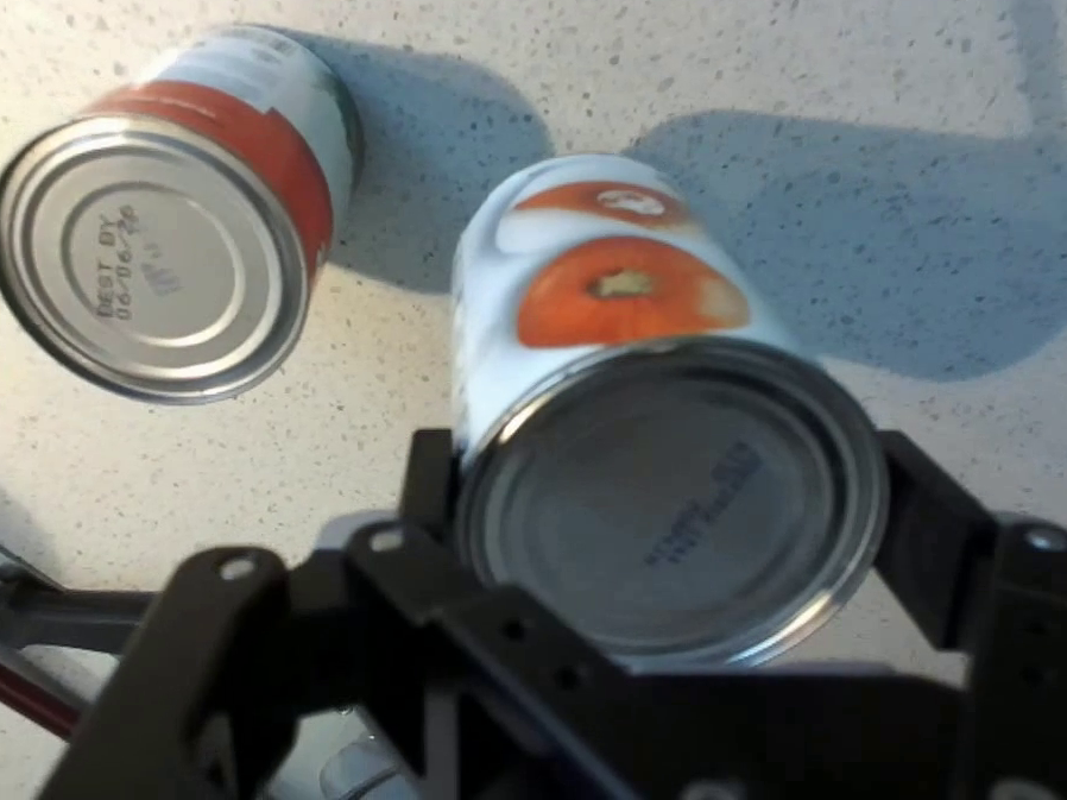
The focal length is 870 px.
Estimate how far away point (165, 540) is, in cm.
39.6
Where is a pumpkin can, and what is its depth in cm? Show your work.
Location: (172, 203)
Endpoints: (109, 92), (282, 359)
Apparent span = √((282 − 109)² + (359 − 92)²) = 318 px
Actual span ≈ 7.3 cm
Distance = focal length × actual span ÷ apparent span = 870 × 7.3 ÷ 318 = 20.0 cm
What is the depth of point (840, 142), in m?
0.303
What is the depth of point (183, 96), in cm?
20.5
